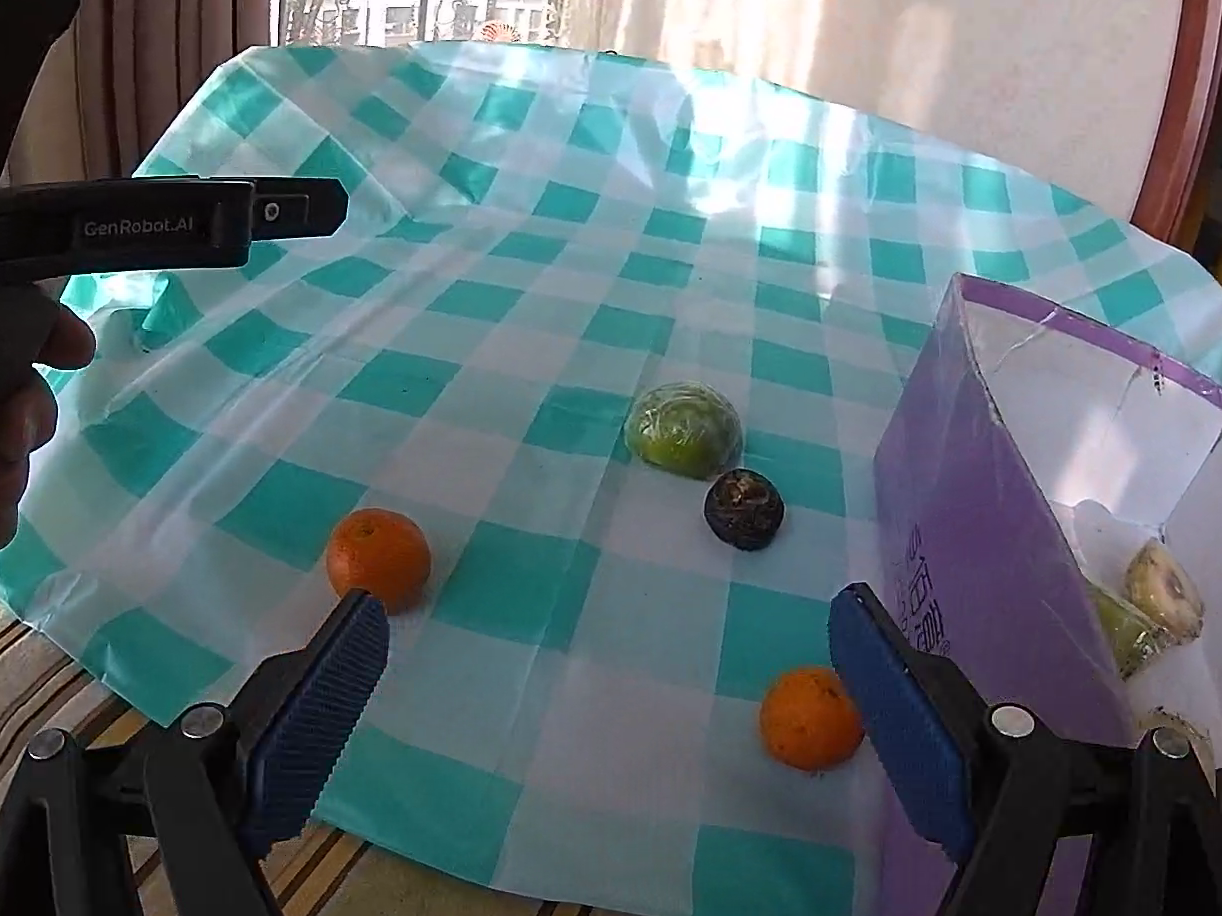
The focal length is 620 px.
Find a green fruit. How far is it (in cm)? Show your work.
Position in the image: (681, 429)
Edge pixels: (631, 409), (740, 446)
Size in pixels = sqrt((740 - 631)^2 + (446 - 409)^2) = 115 px
Actual size ≈ 5.7 cm
Depth = focal length * actual size / size in pixels = 620 * 5.7 / 115 = 30.7 cm
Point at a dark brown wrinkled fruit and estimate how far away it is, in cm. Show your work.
Position in the image: (742, 501)
Edge pixels: (709, 491), (779, 526)
Size in pixels = sqrt((779 - 709)^2 + (526 - 491)^2) = 78 px
Actual size ≈ 3.5 cm
Depth = focal length * actual size / size in pixels = 620 * 3.5 / 78 = 27.8 cm
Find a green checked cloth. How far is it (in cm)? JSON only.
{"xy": [564, 235], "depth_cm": 54.8}
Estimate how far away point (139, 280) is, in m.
0.36
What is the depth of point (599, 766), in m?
0.18
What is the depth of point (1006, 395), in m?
0.30
